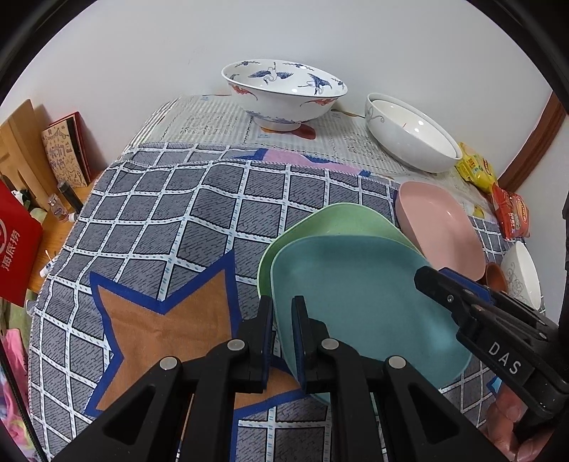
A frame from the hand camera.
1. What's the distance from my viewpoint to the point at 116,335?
11.5 cm.
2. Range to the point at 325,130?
31.2 cm.
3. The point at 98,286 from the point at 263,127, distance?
29.1 cm.
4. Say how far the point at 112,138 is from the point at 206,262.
51.0 cm.
